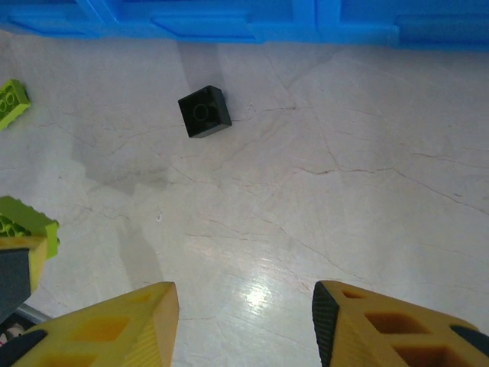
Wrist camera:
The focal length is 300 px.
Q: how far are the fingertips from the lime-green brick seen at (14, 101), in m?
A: 0.368 m.
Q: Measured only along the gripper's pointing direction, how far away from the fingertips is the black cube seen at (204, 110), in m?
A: 0.167 m.
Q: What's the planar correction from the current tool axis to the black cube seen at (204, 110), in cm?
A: Left: 3.1 cm and up: 2.1 cm.
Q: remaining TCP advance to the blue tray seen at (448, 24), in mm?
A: 99 mm.
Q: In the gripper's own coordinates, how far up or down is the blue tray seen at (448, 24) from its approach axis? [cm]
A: Up: 7.8 cm.
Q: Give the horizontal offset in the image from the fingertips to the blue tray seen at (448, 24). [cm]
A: Right: 10.0 cm.
